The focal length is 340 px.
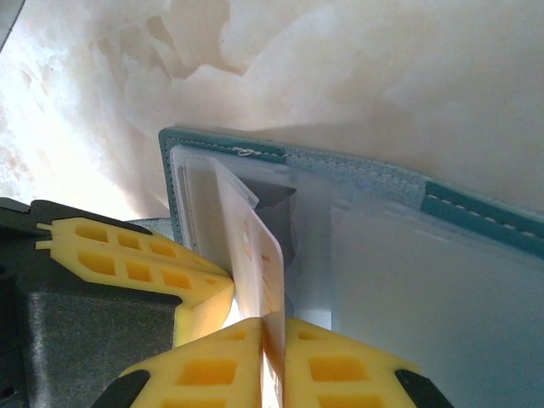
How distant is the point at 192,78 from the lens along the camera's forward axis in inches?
4.40

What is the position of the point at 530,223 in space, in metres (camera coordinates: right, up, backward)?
(0.053, -0.003, -0.068)

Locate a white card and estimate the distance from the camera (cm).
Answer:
(259, 263), 9.0 cm

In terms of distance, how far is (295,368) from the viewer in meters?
0.064

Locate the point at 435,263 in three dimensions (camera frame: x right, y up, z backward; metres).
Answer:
(0.041, -0.014, -0.083)

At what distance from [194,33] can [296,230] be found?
0.227ft

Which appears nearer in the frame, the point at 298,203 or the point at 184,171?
the point at 298,203

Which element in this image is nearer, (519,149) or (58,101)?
(519,149)

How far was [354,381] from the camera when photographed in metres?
0.060

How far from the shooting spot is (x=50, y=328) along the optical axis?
0.241 ft

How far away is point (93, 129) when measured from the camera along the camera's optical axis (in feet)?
0.547

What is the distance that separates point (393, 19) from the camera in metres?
0.070

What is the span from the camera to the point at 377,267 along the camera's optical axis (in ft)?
0.303

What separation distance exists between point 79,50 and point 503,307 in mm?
184

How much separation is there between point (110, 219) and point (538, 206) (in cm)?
12.4

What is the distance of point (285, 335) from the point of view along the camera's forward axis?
7.8 cm

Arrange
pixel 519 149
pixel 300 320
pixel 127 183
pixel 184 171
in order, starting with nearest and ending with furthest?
pixel 519 149 → pixel 300 320 → pixel 184 171 → pixel 127 183

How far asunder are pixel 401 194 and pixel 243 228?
0.155 feet
